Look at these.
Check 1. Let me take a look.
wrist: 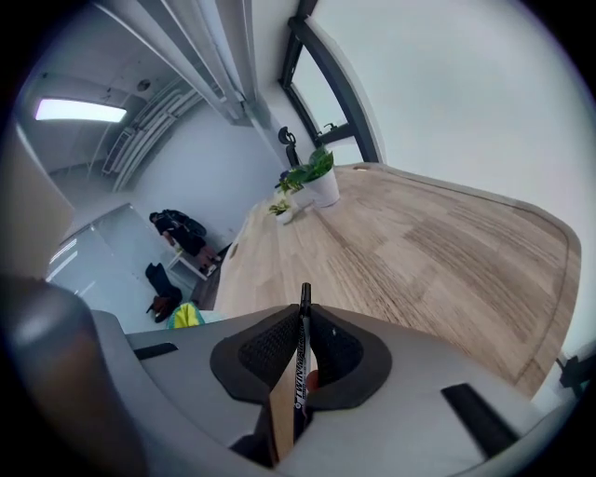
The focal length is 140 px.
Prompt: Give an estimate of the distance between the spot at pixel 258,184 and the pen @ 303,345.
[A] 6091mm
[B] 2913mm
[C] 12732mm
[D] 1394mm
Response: B

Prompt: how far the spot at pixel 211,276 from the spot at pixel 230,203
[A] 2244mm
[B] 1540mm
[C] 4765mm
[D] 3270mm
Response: B

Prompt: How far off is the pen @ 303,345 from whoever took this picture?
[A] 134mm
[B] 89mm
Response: B

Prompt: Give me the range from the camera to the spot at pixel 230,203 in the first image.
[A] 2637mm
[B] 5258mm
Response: A

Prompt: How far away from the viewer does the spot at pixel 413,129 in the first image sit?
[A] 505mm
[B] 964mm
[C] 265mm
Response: A

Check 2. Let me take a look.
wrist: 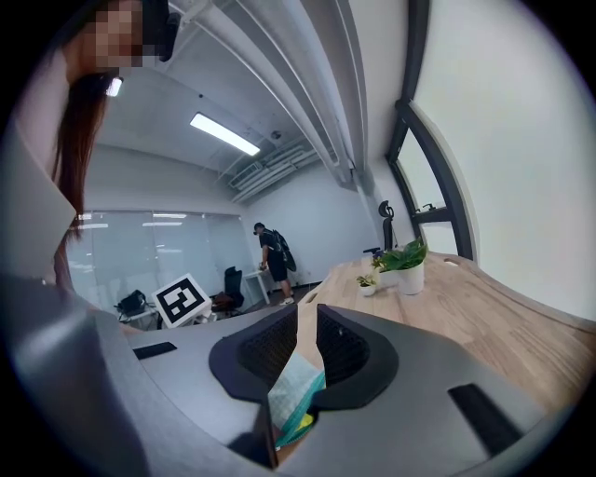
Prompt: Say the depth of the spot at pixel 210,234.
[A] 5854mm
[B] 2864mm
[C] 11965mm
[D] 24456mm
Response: B

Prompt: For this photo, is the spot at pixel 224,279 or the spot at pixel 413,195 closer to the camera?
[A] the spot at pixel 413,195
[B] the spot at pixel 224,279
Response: A

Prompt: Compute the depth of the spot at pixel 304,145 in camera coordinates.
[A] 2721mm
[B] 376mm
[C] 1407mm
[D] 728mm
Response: A

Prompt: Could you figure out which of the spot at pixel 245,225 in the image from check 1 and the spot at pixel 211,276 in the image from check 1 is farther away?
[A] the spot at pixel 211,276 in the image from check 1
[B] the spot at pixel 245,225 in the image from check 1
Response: A

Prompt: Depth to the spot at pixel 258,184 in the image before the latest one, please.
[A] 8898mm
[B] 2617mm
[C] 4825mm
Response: B

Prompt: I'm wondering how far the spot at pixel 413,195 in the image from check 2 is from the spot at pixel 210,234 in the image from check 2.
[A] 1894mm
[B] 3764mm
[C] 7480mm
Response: B

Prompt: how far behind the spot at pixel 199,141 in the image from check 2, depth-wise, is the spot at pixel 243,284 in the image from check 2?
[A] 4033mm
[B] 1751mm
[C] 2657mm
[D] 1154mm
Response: D

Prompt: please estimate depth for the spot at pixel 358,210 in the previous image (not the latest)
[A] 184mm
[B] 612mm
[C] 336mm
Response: C

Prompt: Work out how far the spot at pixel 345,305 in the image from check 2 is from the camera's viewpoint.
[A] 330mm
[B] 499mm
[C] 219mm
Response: B

